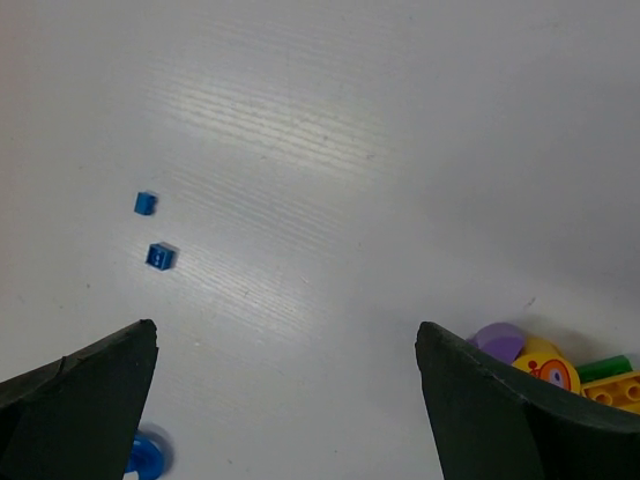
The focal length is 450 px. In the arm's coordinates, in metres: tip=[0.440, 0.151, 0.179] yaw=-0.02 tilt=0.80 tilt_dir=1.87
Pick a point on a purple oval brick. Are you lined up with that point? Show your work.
Purple oval brick: pixel (500, 340)
Going straight down, the gripper lands at: (369, 272)
Offset right in the picture ≈ 0.081 m
Offset up in the picture ≈ -0.032 m
Picture right, in the arm's axes = (cos(yaw), sin(yaw)) = (cos(-0.02), sin(-0.02)) = (1.000, -0.020)
Picture up, in the arm's axes = (-sin(yaw), cos(yaw)) = (0.020, 1.000)
Move = offset right × picture right + offset up × picture up = 0.081 × (1.000, -0.020) + (-0.032) × (0.020, 1.000) = (0.080, -0.034) m
New position = tip + move = (0.440, 0.151) + (0.080, -0.034) = (0.520, 0.117) m
Length of the move = √(0.080² + (-0.034)²) = 0.087 m
Lined up (within 0.02 m)? 0.087 ≥ 0.02, so no
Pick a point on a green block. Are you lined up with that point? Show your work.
Green block: pixel (618, 364)
Going straight down, the gripper lands at: (369, 272)
Offset right in the picture ≈ 0.146 m
Offset up in the picture ≈ -0.047 m
Picture right, in the arm's axes = (cos(yaw), sin(yaw)) = (cos(-0.02), sin(-0.02)) = (1.000, -0.020)
Picture up, in the arm's axes = (-sin(yaw), cos(yaw)) = (0.020, 1.000)
Move = offset right × picture right + offset up × picture up = 0.146 × (1.000, -0.020) + (-0.047) × (0.020, 1.000) = (0.145, -0.050) m
New position = tip + move = (0.440, 0.151) + (0.145, -0.050) = (0.585, 0.101) m
Length of the move = √(0.145² + (-0.050)²) = 0.153 m
Lined up (within 0.02 m)? 0.153 ≥ 0.02, so no
